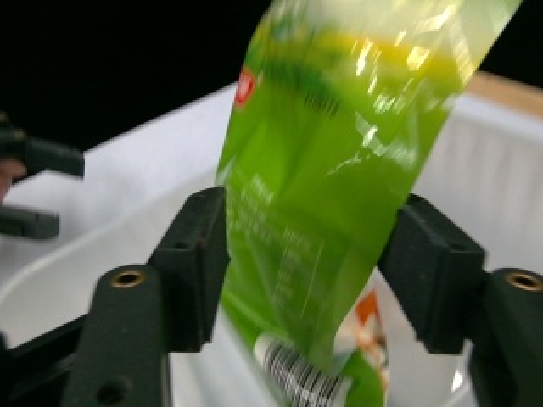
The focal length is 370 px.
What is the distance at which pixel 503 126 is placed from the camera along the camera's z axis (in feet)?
1.059

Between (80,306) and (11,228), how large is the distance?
0.256 ft

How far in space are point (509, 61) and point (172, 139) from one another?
1328 mm

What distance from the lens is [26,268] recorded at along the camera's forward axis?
0.998ft

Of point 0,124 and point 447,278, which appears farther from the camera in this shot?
point 0,124

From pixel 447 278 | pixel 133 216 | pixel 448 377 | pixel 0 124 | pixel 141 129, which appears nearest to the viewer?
pixel 447 278

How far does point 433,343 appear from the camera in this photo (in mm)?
77

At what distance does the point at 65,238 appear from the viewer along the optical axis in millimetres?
323

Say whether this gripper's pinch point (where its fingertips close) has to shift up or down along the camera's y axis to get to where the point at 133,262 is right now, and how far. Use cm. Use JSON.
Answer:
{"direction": "down", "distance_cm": 3.9}

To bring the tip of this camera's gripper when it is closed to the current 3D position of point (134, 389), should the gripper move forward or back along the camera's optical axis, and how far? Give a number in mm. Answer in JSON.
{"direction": "back", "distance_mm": 65}

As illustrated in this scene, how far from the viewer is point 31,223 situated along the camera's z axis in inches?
8.60

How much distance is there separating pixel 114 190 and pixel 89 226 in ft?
0.152

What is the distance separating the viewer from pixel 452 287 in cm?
7.3

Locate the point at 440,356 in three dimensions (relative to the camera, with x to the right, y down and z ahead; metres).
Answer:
(0.089, 0.081, 0.194)

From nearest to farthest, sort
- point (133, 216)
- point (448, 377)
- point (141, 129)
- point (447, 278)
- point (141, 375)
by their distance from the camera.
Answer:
point (141, 375) < point (447, 278) < point (448, 377) < point (133, 216) < point (141, 129)

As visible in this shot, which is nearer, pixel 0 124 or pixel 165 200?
pixel 0 124

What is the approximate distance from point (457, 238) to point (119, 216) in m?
0.309

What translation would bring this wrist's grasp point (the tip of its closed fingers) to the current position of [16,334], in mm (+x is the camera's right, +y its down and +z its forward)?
(-188, 86, 145)

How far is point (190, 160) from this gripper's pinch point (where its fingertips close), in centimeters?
27.9

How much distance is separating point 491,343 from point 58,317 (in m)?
0.280

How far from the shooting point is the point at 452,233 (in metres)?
0.077

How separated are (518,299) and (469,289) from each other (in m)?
0.011

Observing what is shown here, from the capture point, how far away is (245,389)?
0.207 m

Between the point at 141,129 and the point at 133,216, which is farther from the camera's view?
the point at 141,129

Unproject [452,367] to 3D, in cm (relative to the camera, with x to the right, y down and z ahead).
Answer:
(9.3, 8.5, 19.0)

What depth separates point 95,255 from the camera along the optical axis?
0.301 meters

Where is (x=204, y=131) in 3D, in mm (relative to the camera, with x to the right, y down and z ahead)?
(-73, -79, 405)
